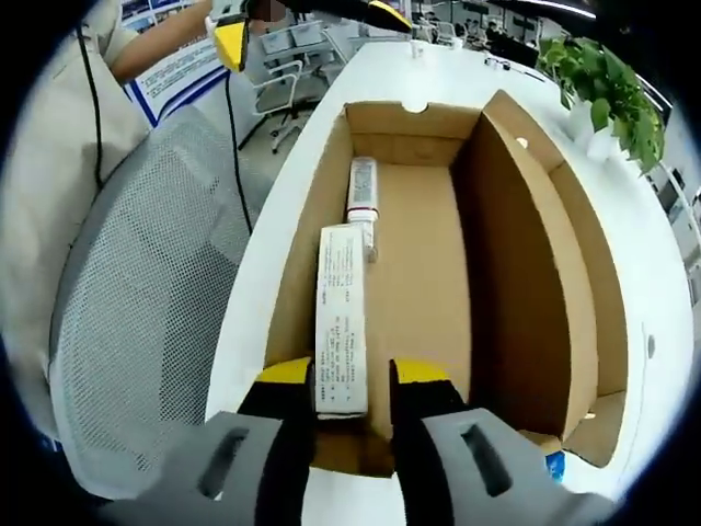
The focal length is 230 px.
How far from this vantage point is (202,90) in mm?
1069

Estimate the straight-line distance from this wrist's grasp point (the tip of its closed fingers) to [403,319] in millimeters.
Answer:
61

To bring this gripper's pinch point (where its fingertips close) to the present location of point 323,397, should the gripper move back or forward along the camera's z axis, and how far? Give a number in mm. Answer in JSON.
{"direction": "back", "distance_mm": 29}

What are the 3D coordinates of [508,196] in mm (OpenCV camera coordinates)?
(126, -50, 150)

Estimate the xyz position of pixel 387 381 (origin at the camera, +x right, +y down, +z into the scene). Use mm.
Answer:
(27, 93, 157)

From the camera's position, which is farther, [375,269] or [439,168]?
[439,168]

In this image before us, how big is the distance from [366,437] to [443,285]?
0.460 feet

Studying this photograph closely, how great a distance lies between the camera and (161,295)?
175mm

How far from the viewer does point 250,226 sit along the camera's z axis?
0.298 m

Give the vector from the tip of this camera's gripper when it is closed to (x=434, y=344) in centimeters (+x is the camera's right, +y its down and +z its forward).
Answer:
(5.4, 1.2, 3.8)

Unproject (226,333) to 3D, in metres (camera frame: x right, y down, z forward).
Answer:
(-0.121, 0.072, 0.192)

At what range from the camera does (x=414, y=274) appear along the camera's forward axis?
0.647ft

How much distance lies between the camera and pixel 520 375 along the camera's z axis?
105 mm

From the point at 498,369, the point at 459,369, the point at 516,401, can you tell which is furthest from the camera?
the point at 459,369

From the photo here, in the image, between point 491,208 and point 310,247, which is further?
point 491,208

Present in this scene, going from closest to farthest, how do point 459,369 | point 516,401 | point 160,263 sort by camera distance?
point 516,401 → point 459,369 → point 160,263

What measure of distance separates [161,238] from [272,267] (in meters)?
0.130

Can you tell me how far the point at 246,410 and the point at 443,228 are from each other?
21.7 cm

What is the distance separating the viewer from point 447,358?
15.8 centimetres

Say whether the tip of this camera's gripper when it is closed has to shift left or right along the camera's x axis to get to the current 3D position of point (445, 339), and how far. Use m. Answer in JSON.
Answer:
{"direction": "right", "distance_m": 0.063}

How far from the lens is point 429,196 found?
0.784 ft

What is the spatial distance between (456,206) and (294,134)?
1890 millimetres

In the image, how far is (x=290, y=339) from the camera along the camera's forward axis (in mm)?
119

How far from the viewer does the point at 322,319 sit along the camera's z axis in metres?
0.123

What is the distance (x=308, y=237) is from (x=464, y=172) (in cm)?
20.6

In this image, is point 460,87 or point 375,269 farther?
point 460,87

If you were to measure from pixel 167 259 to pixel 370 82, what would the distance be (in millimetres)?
574
